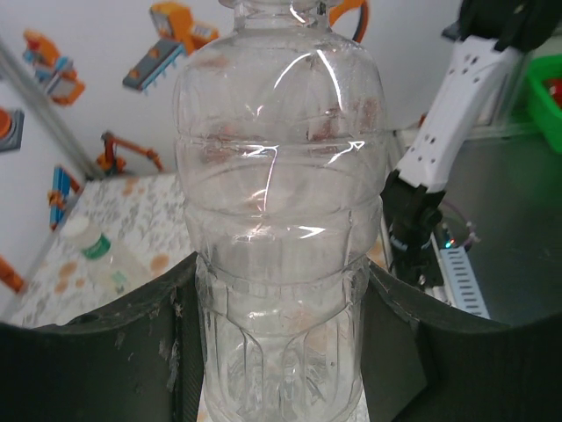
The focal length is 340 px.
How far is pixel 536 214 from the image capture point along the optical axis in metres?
0.603

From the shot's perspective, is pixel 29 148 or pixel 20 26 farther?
pixel 29 148

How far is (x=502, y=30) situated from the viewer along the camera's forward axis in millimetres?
384

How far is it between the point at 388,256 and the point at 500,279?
0.172 m

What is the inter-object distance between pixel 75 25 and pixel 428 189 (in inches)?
28.23

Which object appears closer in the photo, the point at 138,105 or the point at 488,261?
the point at 488,261

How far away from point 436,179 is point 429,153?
0.038 m

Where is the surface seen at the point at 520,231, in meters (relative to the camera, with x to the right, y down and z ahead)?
(0.419, 0.034, 0.588)

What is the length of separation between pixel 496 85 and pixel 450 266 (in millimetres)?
289

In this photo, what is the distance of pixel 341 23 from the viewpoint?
641mm

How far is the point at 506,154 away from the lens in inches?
27.98

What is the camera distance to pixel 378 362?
10.0cm

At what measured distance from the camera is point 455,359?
59 mm

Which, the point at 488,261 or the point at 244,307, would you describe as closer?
the point at 244,307

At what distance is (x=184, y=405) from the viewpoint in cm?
10.0

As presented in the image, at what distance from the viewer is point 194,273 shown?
109 mm

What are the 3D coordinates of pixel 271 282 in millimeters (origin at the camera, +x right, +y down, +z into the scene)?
(-2, 20, 97)
